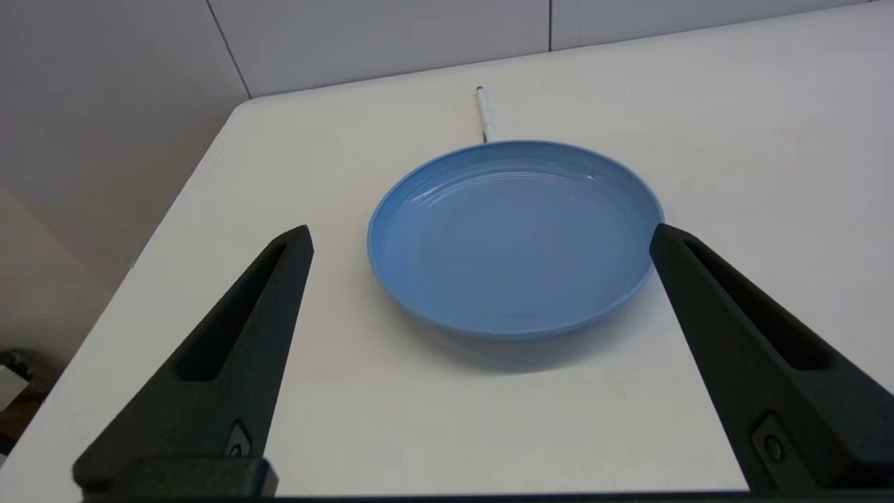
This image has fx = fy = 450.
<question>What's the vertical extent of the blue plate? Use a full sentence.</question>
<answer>The blue plate rises 2.6cm from the table.</answer>
